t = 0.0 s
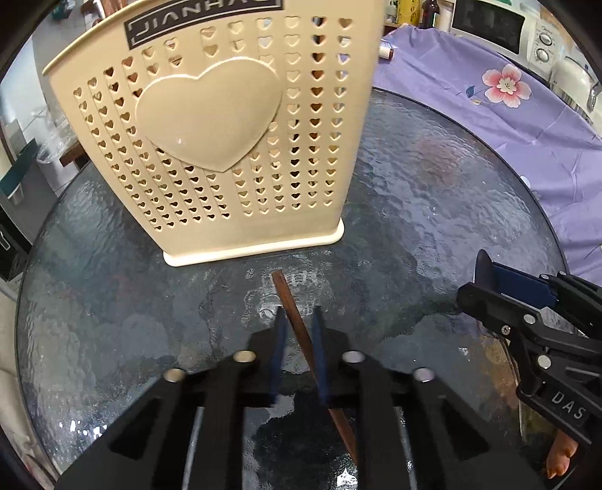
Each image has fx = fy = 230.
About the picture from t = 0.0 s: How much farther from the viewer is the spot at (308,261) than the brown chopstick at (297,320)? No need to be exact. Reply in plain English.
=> 25 millimeters.
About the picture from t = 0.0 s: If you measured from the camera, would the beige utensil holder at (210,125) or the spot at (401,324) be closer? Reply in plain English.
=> The beige utensil holder at (210,125), I think.
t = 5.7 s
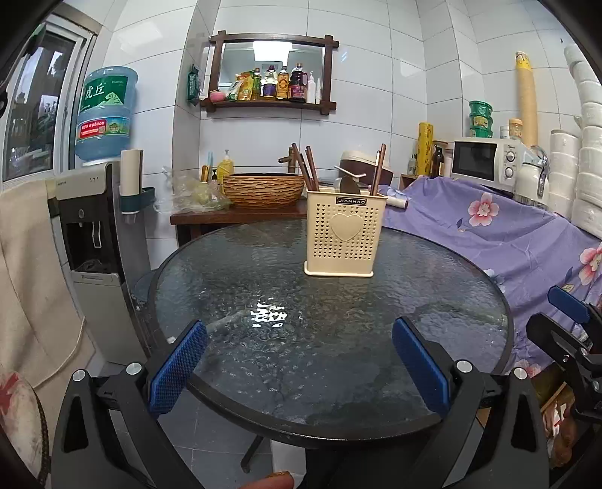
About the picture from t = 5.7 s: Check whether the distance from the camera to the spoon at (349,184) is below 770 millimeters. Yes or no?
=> yes
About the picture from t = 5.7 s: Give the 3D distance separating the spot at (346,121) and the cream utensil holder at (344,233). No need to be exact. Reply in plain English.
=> roughly 1143 millimeters
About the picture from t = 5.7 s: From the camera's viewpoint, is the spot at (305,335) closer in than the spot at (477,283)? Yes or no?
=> yes
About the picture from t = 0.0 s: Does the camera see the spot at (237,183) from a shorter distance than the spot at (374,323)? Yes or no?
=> yes
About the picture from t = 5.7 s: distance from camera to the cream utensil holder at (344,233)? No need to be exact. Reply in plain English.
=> It's roughly 398 millimeters from the lens.
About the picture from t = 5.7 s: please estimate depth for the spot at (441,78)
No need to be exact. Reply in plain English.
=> Roughly 984 millimeters from the viewpoint.
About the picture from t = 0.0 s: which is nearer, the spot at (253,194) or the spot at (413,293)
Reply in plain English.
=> The spot at (253,194) is closer.
